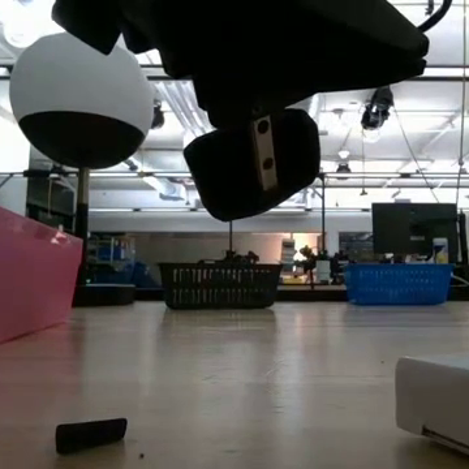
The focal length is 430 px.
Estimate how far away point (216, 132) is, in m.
0.198
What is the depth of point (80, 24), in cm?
24.0
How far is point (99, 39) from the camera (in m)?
0.249
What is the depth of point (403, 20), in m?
0.110
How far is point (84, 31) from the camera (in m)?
0.243
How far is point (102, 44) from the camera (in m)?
0.252
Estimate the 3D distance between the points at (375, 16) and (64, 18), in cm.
19.9
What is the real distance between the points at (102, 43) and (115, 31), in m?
0.011
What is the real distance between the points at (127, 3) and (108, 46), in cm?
7.8
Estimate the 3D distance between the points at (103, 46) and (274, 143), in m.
0.131
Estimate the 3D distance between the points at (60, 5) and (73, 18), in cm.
0.8
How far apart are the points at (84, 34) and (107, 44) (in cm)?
1.4
